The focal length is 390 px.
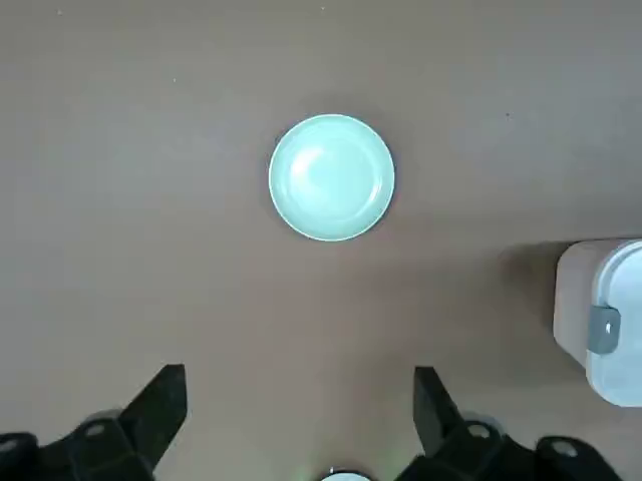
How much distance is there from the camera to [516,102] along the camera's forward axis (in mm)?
623

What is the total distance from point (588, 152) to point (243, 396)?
2.388 feet

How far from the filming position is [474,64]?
2.013 feet

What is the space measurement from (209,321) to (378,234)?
33.3 centimetres

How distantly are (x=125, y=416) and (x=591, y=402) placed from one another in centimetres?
84.7

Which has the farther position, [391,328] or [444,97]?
[391,328]

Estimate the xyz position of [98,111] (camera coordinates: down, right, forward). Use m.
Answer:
(-0.219, -0.365, 0.629)

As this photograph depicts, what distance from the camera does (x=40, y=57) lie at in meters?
0.616

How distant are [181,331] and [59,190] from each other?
1.028ft

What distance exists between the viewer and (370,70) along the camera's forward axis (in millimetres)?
616

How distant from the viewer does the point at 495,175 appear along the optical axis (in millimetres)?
642

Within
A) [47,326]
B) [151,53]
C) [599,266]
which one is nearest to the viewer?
[599,266]

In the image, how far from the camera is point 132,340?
0.693 meters

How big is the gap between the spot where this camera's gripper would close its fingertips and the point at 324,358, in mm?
561

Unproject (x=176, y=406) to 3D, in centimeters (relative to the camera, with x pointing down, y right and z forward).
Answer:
(5.5, -5.1, 13.4)

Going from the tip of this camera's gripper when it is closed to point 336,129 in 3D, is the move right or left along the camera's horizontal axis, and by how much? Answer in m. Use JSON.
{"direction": "right", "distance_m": 0.030}

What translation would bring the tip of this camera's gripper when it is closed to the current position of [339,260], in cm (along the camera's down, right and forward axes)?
(-2.7, 3.7, 51.1)

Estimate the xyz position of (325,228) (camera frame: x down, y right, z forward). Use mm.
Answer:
(-28, 5, 643)

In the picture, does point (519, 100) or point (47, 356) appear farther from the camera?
point (47, 356)

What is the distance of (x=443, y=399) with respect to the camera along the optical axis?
0.111 m

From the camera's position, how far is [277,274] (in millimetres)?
671

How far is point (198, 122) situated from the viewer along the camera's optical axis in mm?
631

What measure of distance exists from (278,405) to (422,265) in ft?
1.200

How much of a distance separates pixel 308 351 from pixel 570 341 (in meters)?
0.427

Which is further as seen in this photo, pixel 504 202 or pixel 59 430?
pixel 59 430

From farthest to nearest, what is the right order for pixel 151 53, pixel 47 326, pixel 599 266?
pixel 47 326 → pixel 151 53 → pixel 599 266

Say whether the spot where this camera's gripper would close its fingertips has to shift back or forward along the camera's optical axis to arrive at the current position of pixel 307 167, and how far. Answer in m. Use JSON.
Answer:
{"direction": "forward", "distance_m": 0.478}
